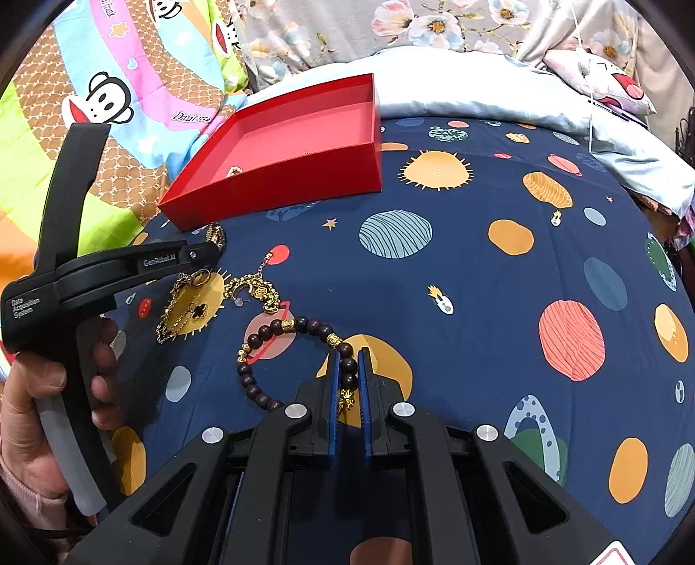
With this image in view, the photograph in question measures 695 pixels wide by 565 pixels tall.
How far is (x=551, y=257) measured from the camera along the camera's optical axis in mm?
138

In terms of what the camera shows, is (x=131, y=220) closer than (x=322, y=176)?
No

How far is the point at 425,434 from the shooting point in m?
0.064

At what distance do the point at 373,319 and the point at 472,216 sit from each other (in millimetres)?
109

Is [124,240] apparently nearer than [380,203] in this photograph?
No

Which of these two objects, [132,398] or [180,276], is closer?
[132,398]

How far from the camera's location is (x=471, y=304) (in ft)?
0.438

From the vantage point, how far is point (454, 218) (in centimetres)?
17.7

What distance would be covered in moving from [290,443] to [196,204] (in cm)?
25.2

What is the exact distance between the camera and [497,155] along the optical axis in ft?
0.750

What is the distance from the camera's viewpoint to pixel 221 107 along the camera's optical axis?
0.554 m

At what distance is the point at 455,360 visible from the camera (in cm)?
11.7

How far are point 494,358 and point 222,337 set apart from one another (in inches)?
6.17

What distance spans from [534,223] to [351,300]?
14.7cm

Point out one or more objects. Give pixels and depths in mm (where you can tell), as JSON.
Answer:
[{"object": "tray", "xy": [278, 174], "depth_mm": 202}, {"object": "dark bead bracelet", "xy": [278, 352]}]

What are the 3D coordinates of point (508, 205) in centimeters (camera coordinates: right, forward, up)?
(12.4, 17.6, 6.8)

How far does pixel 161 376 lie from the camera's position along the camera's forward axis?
0.147 m

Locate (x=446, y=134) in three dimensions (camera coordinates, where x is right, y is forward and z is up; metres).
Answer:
(0.123, 0.282, 0.200)
